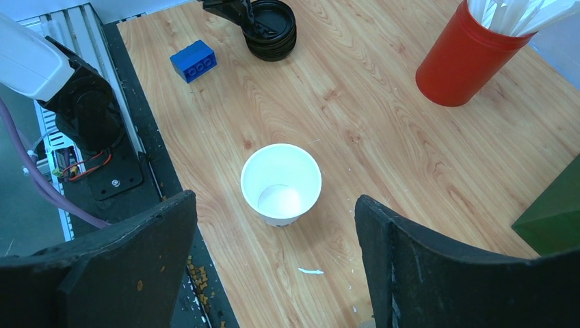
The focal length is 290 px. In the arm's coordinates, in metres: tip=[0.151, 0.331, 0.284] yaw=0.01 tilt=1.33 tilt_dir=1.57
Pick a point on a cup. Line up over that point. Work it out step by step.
Cup: pixel (280, 179)
Spot straight below the gripper: (273, 263)
Error right in the picture ~ 0.007 m
Error up in the picture ~ 0.109 m
Picture right, in the arm's axes = (cos(yaw), sin(yaw)) = (cos(0.01), sin(0.01)) = (1.000, 0.010)
Picture up, in the arm's axes = (-sin(yaw), cos(yaw)) = (-0.010, 1.000)
Move = error right * picture right + error up * picture up = 0.007 * (1.000, 0.010) + 0.109 * (-0.010, 1.000) = (0.006, 0.109) m
New position = tip + move = (0.151, 0.331) + (0.006, 0.109) = (0.157, 0.440) m
Distance to move = sqrt(0.006**2 + 0.109**2) = 0.109 m
Lined up before the move (within 0.02 m)? 0.109 >= 0.02, so no
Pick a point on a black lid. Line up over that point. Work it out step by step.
Black lid: pixel (271, 37)
Spot straight below the gripper: (273, 263)
Error right in the picture ~ -0.012 m
Error up in the picture ~ 0.351 m
Picture right, in the arm's axes = (cos(yaw), sin(yaw)) = (cos(0.01), sin(0.01)) = (1.000, 0.010)
Picture up, in the arm's axes = (-sin(yaw), cos(yaw)) = (-0.010, 1.000)
Move = error right * picture right + error up * picture up = -0.012 * (1.000, 0.010) + 0.351 * (-0.010, 1.000) = (-0.016, 0.351) m
New position = tip + move = (0.151, 0.331) + (-0.016, 0.351) = (0.135, 0.682) m
Distance to move = sqrt((-0.016)**2 + 0.351**2) = 0.351 m
Lined up before the move (within 0.02 m)? 0.351 >= 0.02, so no
